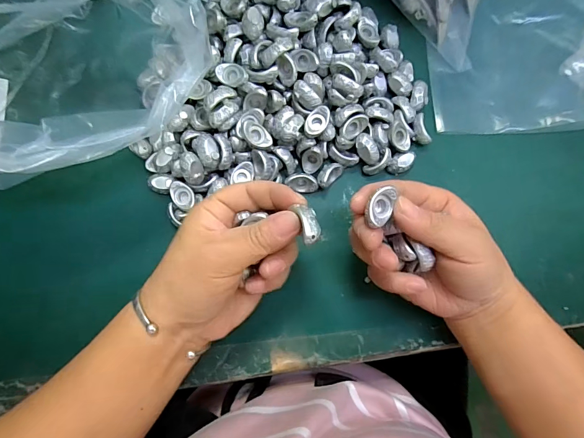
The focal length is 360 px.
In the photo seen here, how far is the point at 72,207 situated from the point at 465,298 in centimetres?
30.4

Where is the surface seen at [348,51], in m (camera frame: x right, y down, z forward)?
(0.045, -0.136, 0.291)

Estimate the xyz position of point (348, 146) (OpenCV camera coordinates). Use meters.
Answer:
(0.047, -0.060, 0.299)

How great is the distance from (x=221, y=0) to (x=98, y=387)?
0.956 ft

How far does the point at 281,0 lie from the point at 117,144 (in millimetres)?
173

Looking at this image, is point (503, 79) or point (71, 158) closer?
point (71, 158)

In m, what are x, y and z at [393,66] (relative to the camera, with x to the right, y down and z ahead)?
(0.086, -0.130, 0.306)

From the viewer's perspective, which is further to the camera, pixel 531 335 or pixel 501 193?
pixel 501 193

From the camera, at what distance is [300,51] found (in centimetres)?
28.4

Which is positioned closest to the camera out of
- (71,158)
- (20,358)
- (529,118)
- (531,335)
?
(71,158)

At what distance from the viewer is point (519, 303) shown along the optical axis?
0.794 feet

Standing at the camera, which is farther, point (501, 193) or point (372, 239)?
point (501, 193)

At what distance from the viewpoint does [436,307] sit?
0.830 feet

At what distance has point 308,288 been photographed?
29.9 centimetres

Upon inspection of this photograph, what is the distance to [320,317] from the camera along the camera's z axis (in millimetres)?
295

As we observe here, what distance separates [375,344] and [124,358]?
0.187 m

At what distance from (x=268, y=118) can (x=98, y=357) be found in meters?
0.202

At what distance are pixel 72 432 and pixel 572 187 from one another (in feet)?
1.395

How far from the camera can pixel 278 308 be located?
0.293m

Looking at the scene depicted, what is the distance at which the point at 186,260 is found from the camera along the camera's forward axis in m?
0.202

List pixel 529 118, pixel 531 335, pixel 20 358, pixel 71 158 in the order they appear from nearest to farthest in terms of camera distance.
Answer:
pixel 71 158, pixel 531 335, pixel 20 358, pixel 529 118

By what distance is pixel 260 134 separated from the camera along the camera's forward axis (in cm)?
27.6

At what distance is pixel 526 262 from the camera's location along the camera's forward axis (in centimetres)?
31.3
